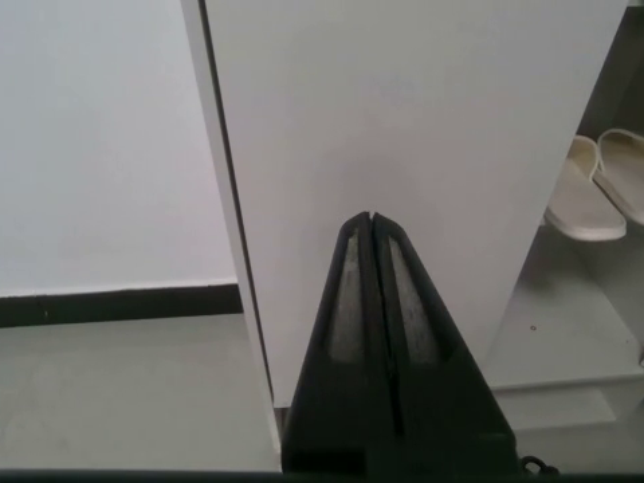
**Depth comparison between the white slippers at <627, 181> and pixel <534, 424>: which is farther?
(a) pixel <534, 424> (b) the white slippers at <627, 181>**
(a)

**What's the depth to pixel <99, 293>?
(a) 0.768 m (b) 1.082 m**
(a)

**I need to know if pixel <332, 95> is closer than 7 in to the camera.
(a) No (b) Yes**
(a)

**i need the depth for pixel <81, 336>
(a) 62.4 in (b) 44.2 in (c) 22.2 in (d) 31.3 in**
(d)

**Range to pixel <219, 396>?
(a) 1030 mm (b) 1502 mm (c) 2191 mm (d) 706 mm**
(d)

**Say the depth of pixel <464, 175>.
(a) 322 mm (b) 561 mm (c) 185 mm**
(a)

